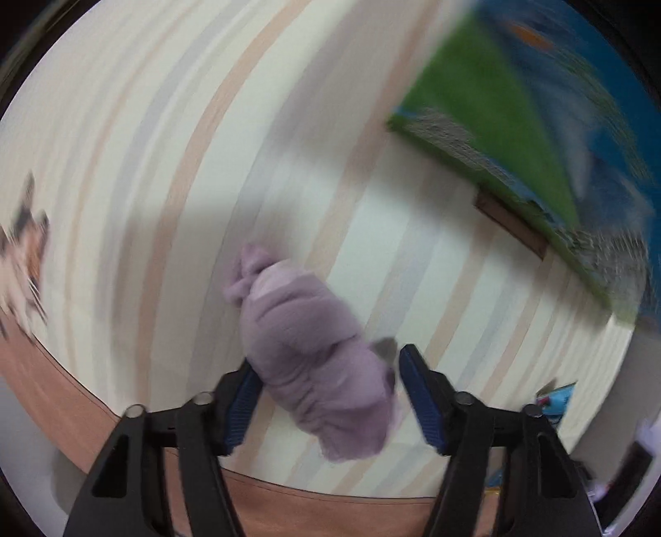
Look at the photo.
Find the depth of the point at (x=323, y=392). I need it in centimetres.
About 9.6 cm.

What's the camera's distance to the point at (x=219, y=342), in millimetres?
About 105 mm.

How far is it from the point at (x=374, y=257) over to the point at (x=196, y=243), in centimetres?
About 7.7 cm.

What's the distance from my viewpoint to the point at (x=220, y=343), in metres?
About 0.105 m.

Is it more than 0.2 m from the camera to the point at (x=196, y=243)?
No.

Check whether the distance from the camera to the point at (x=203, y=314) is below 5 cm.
No.

